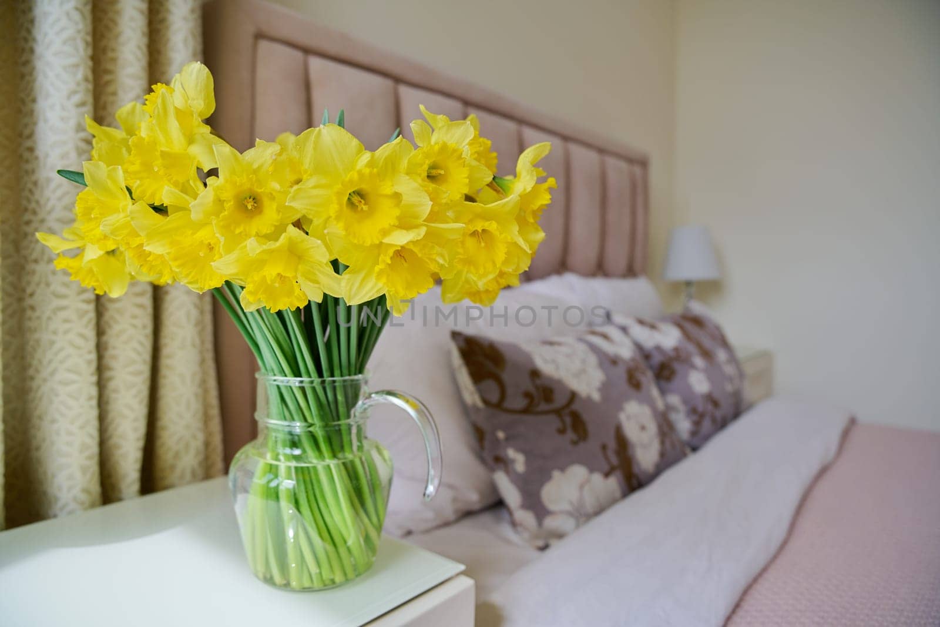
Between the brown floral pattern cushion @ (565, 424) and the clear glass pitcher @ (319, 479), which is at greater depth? brown floral pattern cushion
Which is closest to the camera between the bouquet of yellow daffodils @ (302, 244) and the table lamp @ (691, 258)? bouquet of yellow daffodils
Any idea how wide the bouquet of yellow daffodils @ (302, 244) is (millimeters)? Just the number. 351
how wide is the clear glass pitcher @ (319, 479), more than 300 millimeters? No.
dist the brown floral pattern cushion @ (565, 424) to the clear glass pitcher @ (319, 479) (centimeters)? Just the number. 41.7
